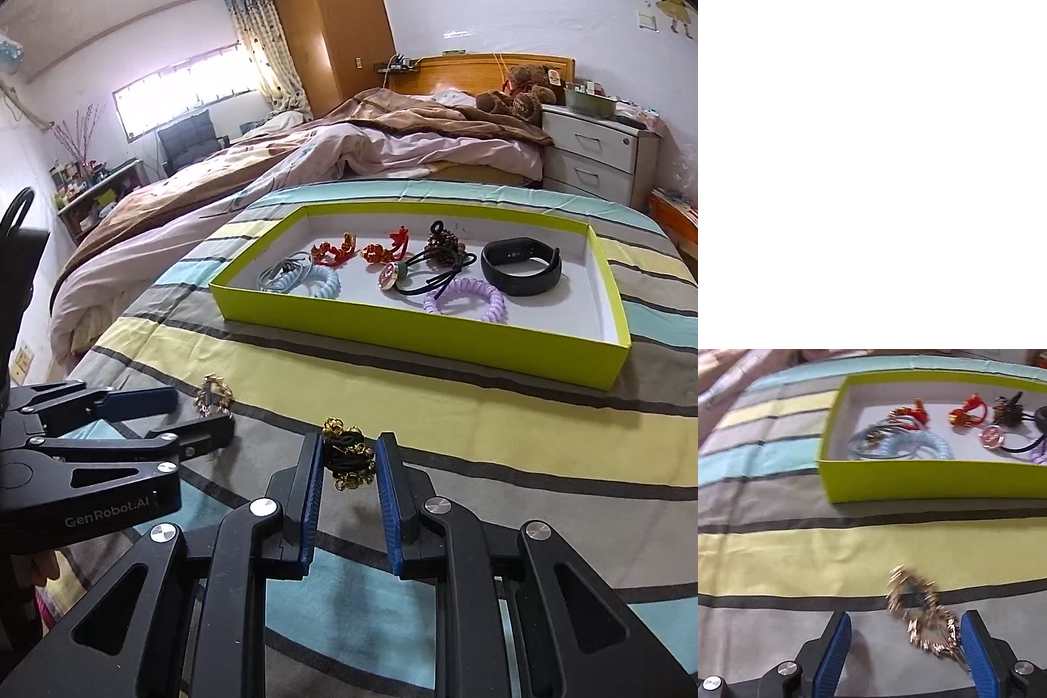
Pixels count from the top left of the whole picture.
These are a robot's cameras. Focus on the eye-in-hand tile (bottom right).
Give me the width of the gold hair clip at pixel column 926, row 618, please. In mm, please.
22 mm

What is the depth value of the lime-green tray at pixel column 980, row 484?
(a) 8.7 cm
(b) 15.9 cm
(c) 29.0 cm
(b)

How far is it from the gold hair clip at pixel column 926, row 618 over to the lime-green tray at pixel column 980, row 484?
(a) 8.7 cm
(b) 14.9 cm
(a)

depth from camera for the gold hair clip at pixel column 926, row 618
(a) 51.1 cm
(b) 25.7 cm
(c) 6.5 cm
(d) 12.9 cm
(d)

